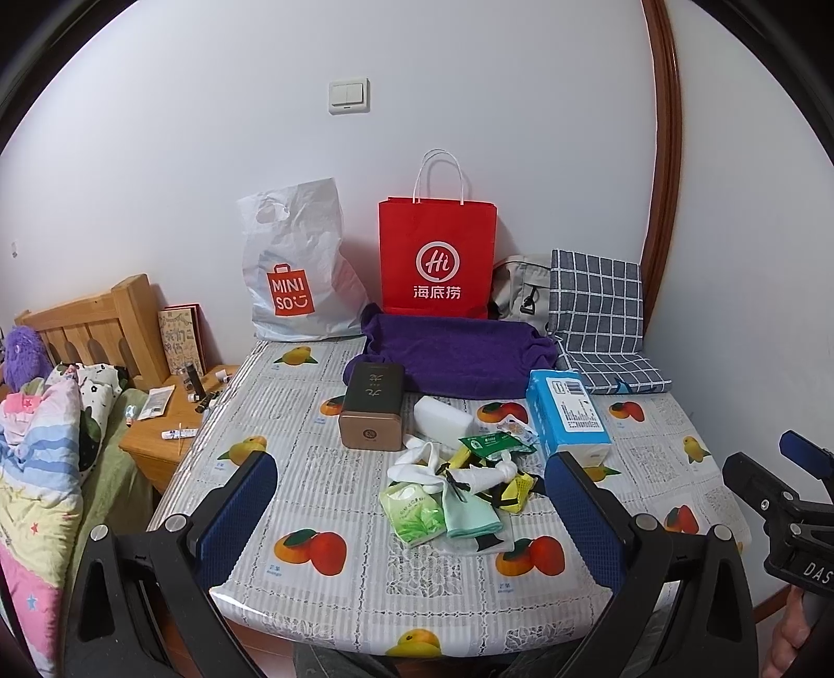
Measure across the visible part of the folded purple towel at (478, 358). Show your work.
True size ≈ 35.1 cm
Opposite edges: (364, 345), (555, 368)
Size in pixels = sqrt((555 - 364)^2 + (368 - 345)^2) = 192 px
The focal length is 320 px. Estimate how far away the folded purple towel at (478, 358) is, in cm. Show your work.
Distance = focal length * true size / size in pixels = 320 * 35.1 / 192 = 58.5 cm
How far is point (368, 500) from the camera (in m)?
0.361
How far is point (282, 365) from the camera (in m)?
0.581
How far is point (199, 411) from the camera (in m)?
0.695
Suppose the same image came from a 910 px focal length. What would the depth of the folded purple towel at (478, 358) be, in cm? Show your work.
Distance = focal length * true size / size in pixels = 910 * 35.1 / 192 = 166.4 cm
